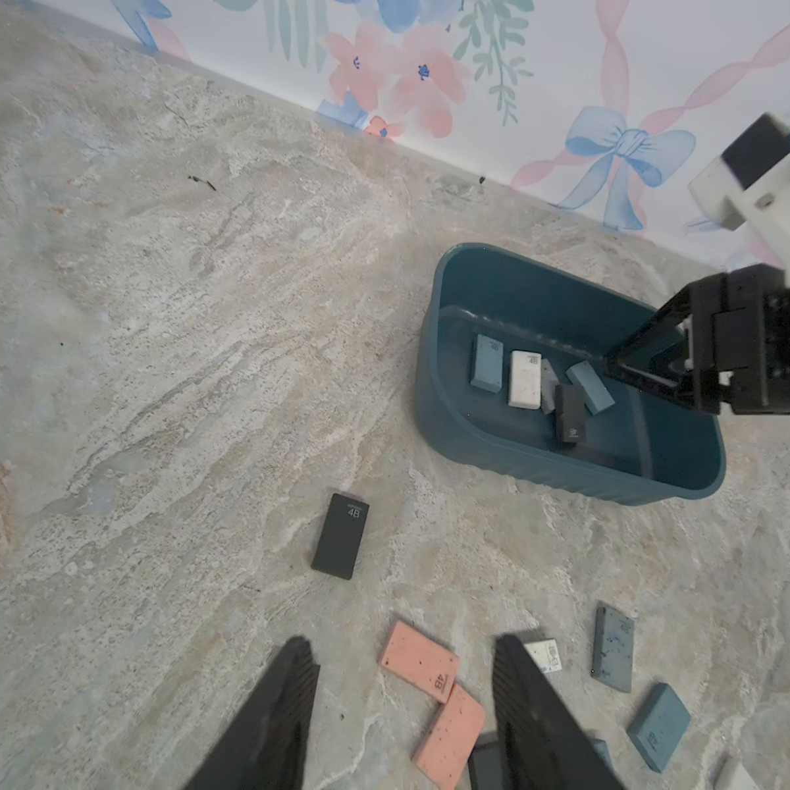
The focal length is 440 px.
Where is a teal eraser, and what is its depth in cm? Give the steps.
Location: (583, 376)
Endpoints: (576, 364), (604, 409)
Size in the image = sqrt((604 - 576)^2 + (409 - 364)^2) = 53 px
True size ≈ 4.5 cm
Depth = focal length * true size / size in the image = 440 * 4.5 / 53 = 37.4 cm
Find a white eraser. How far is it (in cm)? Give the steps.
Location: (526, 363)
Endpoints: (524, 408), (525, 351)
Size in the image = sqrt((525 - 524)^2 + (408 - 351)^2) = 57 px
True size ≈ 4.6 cm
Depth = focal length * true size / size in the image = 440 * 4.6 / 57 = 35.5 cm
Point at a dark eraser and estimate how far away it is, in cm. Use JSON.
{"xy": [346, 511], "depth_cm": 28.0}
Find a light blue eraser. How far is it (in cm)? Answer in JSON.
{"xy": [487, 360], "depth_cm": 36.9}
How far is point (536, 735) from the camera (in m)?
0.067
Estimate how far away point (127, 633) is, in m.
0.227
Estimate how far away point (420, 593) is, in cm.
28.4
